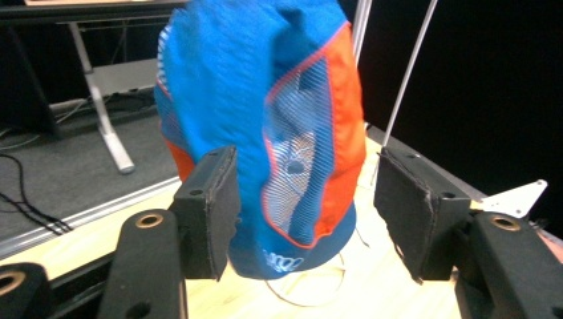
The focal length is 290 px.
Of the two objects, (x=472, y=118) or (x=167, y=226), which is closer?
(x=167, y=226)

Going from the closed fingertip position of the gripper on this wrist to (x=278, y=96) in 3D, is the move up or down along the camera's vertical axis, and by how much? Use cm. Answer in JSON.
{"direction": "up", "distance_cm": 3.8}

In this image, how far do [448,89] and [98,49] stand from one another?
1732mm

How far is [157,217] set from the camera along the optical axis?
0.228 ft

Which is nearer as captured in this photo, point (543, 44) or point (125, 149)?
point (543, 44)

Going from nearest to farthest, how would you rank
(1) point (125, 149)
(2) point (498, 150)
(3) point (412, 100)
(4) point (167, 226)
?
(4) point (167, 226) → (2) point (498, 150) → (3) point (412, 100) → (1) point (125, 149)

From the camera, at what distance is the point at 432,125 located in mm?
1001

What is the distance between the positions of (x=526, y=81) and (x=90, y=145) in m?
1.874

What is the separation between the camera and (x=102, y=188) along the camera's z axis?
1.332m

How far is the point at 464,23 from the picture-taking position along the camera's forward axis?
2.737 feet

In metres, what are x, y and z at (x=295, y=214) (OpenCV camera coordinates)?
(0.007, 0.029, 0.153)

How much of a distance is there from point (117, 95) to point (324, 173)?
2.185 meters

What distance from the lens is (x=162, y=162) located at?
4.985 ft

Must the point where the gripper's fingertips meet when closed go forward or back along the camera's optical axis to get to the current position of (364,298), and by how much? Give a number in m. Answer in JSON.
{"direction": "forward", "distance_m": 0.312}

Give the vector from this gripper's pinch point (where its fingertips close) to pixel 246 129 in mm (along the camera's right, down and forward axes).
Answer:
(-26, -22, 25)

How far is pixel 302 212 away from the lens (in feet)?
0.500

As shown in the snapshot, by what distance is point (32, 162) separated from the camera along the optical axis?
1418 mm

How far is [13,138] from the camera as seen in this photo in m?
1.534

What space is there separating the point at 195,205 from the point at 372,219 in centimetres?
52.2

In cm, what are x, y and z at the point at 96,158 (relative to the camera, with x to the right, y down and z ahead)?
(-95.8, -0.5, 147.9)

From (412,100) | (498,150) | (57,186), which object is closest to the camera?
(498,150)

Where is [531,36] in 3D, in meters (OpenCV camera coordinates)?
(0.633, -0.312, 0.725)

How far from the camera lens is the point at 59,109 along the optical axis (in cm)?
178.0

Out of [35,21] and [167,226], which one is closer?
[167,226]

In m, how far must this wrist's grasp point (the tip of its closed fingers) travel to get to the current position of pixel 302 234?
0.053

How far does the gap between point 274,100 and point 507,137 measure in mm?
955

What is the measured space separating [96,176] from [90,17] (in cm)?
79.2
